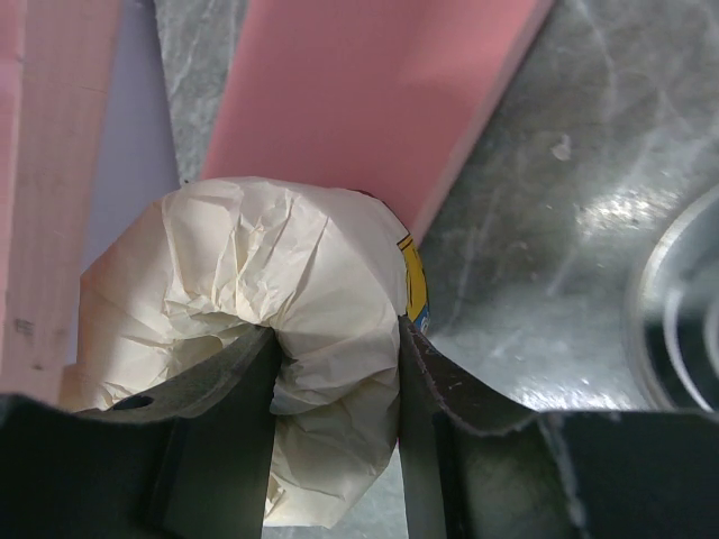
The surface at (231,154) is at a depth of three hundred ten millimetres.
Of the surface at (676,107) and the surface at (43,99), the shallower in depth is the surface at (43,99).
Along the camera's viewing axis, the surface at (403,174) is two hundred twenty-five millimetres out.
The camera's distance to the surface at (105,36) comes out to eighty-three millimetres.
Seen from the camera, the surface at (354,270) lies further off than the surface at (153,398) by about forty-one millimetres.
The vector from the surface at (354,270) to the surface at (231,154) has a length of two hundred twenty-six millimetres.
